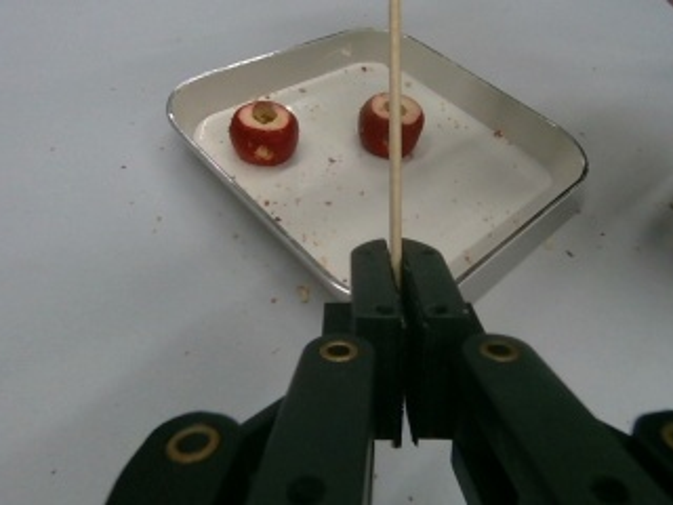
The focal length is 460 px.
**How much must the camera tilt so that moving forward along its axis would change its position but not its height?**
roughly 50°

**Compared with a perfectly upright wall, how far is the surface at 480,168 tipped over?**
roughly 89°

